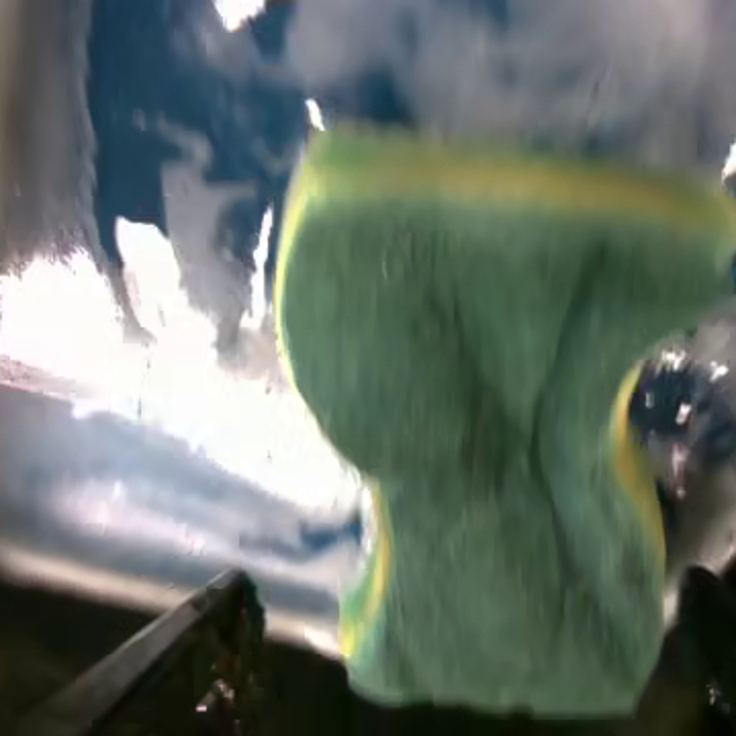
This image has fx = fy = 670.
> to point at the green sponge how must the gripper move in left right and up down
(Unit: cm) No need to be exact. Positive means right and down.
[0, -5]
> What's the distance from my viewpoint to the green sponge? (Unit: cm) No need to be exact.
9
